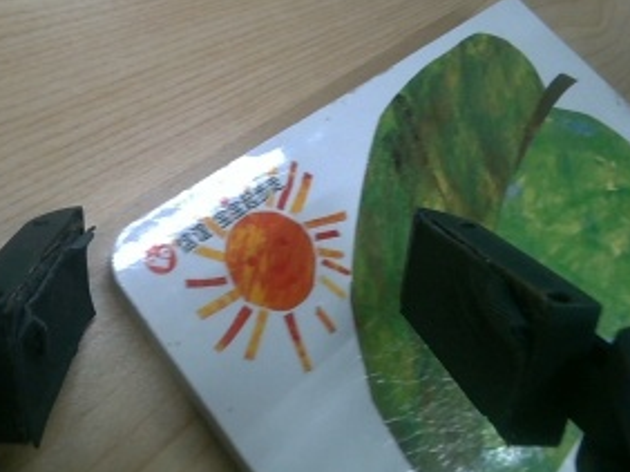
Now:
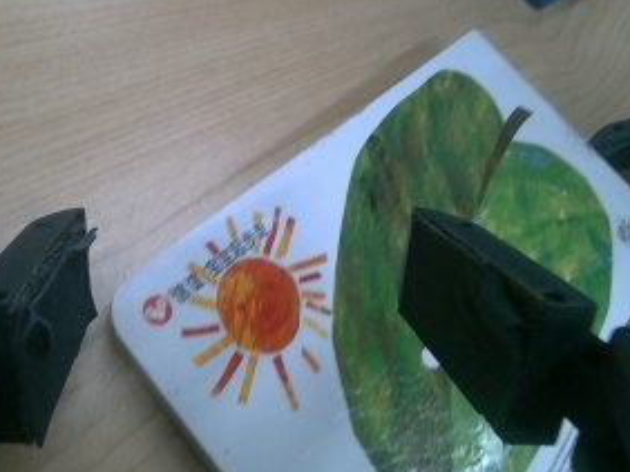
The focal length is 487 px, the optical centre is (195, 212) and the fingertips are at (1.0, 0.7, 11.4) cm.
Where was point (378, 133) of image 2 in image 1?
[405, 92]
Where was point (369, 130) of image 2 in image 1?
[395, 90]
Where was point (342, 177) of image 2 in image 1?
[366, 135]
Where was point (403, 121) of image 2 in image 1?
[432, 82]
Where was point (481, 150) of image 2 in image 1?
[518, 116]
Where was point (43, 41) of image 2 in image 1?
[32, 33]
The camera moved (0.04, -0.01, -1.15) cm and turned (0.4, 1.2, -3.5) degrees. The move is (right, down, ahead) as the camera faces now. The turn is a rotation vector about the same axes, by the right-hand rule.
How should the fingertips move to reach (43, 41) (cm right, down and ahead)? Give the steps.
Match in image 1: (32, 33)
Lens distortion: small
Without the rotation = (32, 33) rotated by (-0.4, -1.2, 3.5) degrees = (32, 26)
Disparity in y = 26 - 41 = -15 px
Pixels from centre = 26 - 212 = -186 px
Depth = (focal length · move down - pixels from centre · move ahead) / disparity = (487 · (-0.01) - (-186) · (-1.15)) / (-15) = (-4.87 - 213.9) / (-15) = -218.77 / (-15) = 14.6 cm
Right of the camera = (x - centre x) · depth / focal length = (43 - 195) · 14.6 / 487 = -4.6 cm
Down from the camera = (y - centre y) · depth / focal length = (41 - 212) · 14.6 / 487 = -5.1 cm
Offset = (right, down, depth) - fingertips = (-4.6, -5.1, 14.6) - (1.0, 0.7, 11.4) = (-5.6, -5.8, 3.2) cm
If I closed now, would that point be between the fingertips? no
